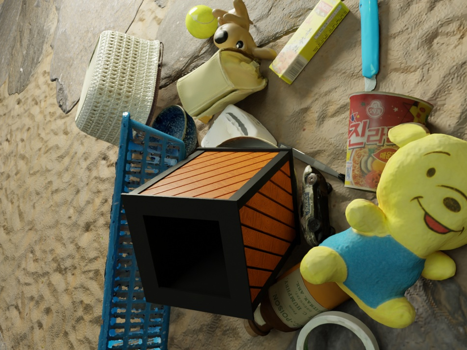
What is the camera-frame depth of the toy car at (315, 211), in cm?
60.0
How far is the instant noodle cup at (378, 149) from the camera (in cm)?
53.7
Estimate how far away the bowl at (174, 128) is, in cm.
84.7
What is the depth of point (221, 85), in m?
0.722
